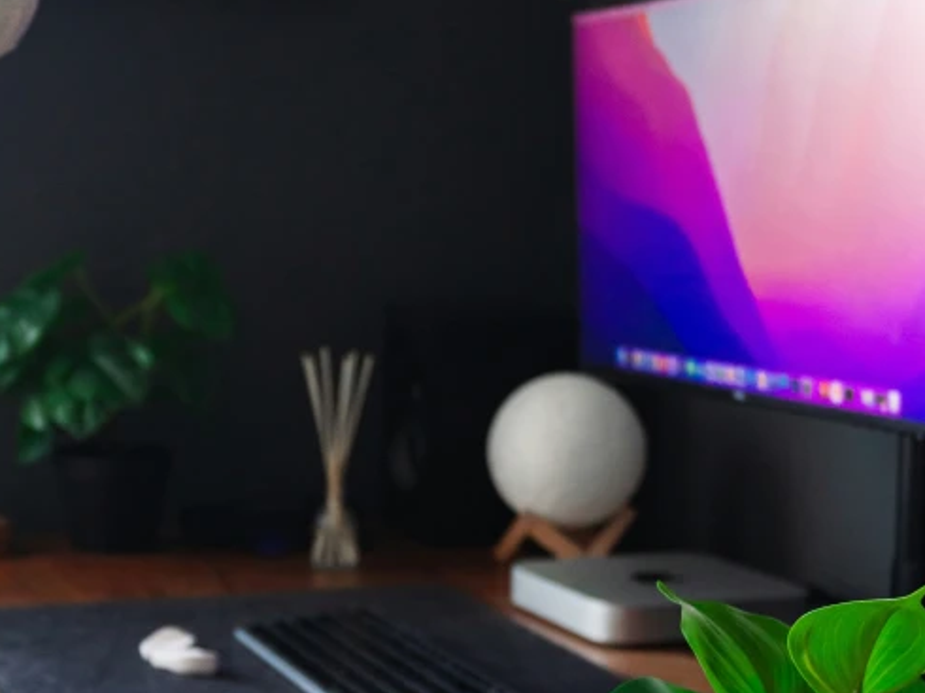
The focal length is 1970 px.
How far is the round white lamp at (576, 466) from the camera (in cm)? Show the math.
Endpoints: (563, 372), (563, 559)
Actual size ≈ 18.4 cm
Size in pixels = 559 - 372 = 187 px
Depth = focal length · actual size / size in pixels = 1970 · 18.4 / 187 = 193.8 cm
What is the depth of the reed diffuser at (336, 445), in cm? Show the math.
Endpoints: (327, 348), (327, 570)
Actual size ≈ 23.3 cm
Size in pixels = 570 - 348 = 222 px
Depth = focal length · actual size / size in pixels = 1970 · 23.3 / 222 = 206.8 cm
